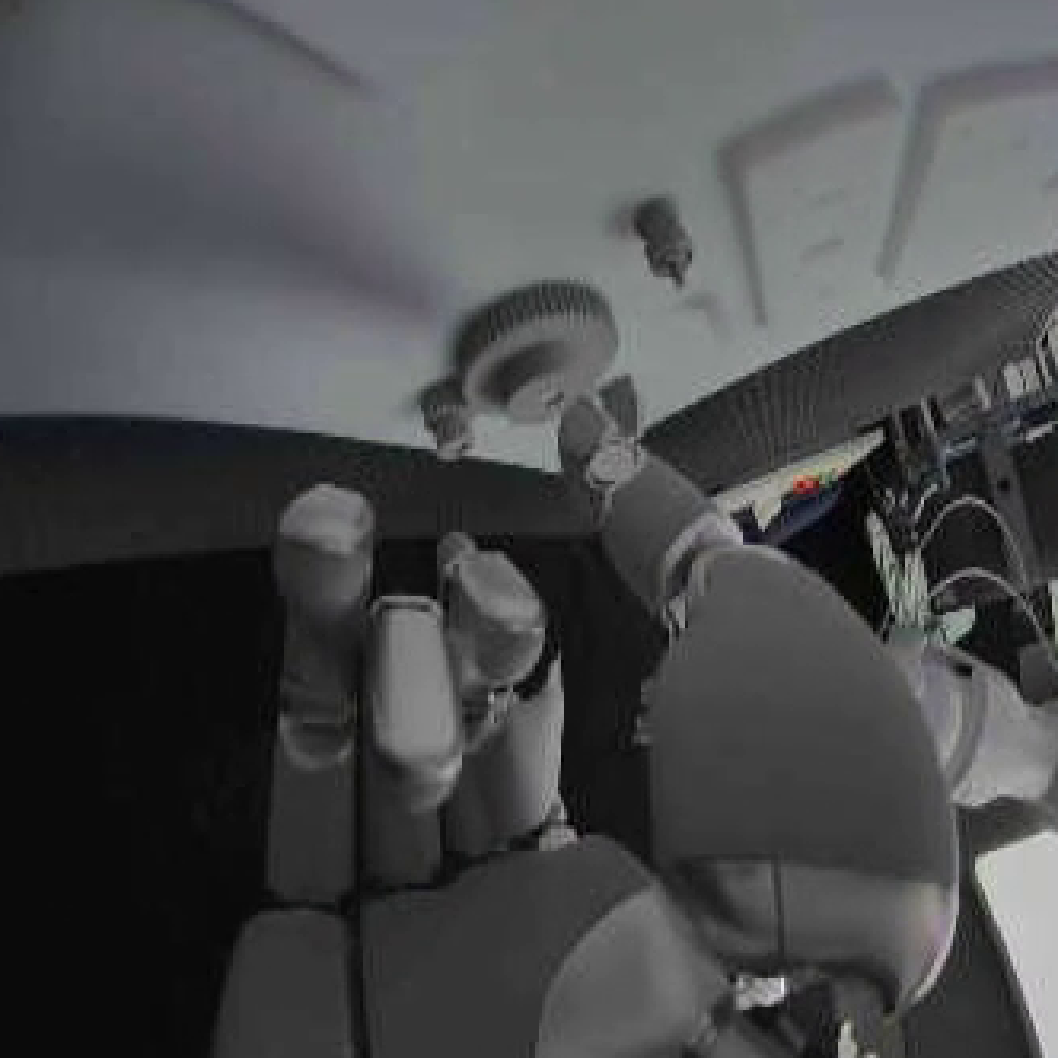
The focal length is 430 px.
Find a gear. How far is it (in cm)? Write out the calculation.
Position in the image: (536, 345)
Opposite edges: (463, 396), (608, 303)
Apparent size = sqrt((608 - 463)^2 + (396 - 303)^2) = 172 px
True size ≈ 5.6 cm
Distance = focal length * true size / apparent size = 430 * 5.6 / 172 = 14.0 cm
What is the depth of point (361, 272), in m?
0.090
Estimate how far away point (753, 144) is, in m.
0.082
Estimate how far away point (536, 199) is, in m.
0.090
